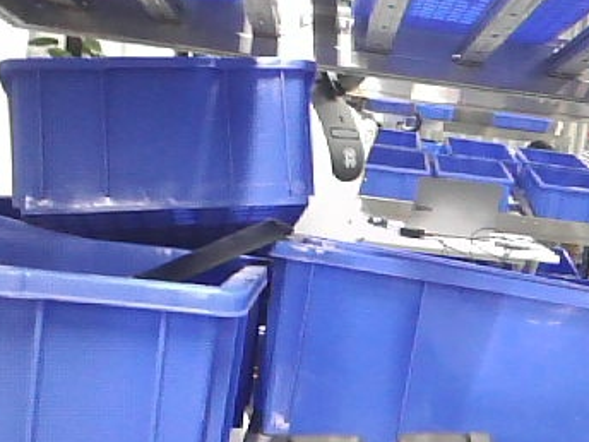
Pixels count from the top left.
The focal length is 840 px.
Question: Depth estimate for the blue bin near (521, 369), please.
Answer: 73.8 centimetres

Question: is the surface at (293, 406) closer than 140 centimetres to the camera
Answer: yes

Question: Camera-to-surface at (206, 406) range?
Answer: 50.7 centimetres

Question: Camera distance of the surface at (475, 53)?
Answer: 121.3 centimetres

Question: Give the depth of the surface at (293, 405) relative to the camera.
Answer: 75.1 centimetres

